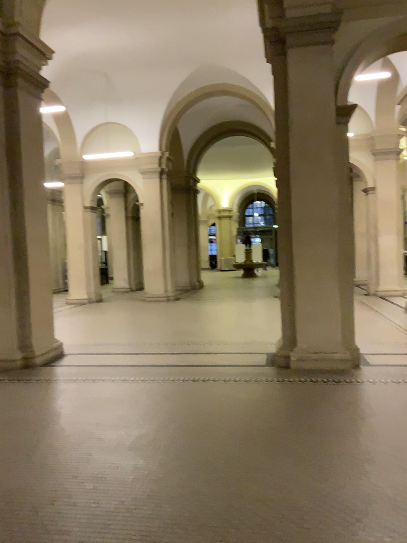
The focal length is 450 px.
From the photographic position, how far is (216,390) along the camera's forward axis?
15.8ft

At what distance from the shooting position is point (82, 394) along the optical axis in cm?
477

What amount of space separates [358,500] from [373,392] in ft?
6.97

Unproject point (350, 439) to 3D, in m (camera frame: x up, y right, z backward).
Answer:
(-1.35, 1.14, -3.51)

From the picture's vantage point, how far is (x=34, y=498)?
9.19 ft

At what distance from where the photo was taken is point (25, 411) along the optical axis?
4355 millimetres

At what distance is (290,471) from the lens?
3027 millimetres

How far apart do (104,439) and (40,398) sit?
1.38 m

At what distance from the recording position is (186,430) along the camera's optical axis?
376 centimetres

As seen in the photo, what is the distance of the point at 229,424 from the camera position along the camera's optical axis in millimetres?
3883

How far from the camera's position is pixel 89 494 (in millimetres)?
2822

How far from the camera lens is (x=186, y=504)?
105 inches

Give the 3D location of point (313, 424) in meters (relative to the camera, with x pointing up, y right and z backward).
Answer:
(-1.34, 0.94, -3.83)

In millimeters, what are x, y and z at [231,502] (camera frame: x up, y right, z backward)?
(-1403, 168, -2674)
